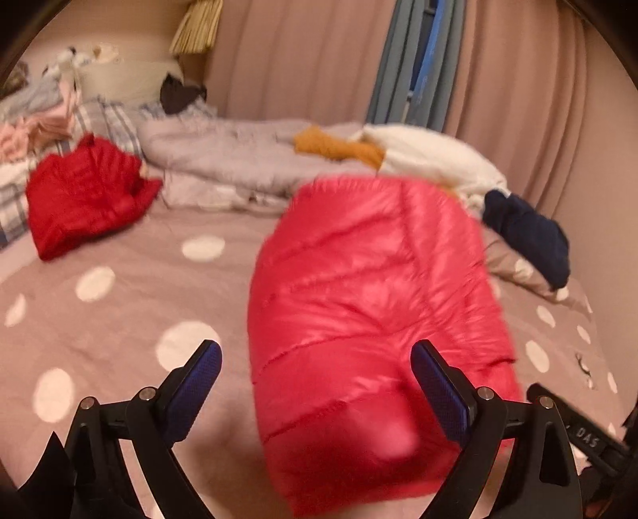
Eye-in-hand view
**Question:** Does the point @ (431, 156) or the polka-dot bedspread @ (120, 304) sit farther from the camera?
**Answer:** It would be the point @ (431, 156).

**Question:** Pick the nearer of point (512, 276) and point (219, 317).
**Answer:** Going with point (219, 317).

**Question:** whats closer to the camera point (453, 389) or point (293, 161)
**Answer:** Pretty sure it's point (453, 389).

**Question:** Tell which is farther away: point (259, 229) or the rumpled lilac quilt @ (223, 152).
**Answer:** The rumpled lilac quilt @ (223, 152) is farther.

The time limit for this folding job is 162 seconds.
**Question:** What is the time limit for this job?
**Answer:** 162 seconds

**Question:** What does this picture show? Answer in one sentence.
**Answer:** A two-fingered gripper is held over a bed where shiny red padded items and other rumpled fabrics lie, with curtains behind.

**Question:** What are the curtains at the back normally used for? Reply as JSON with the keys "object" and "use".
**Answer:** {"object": "curtains", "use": "covering a window to block light and give privacy"}

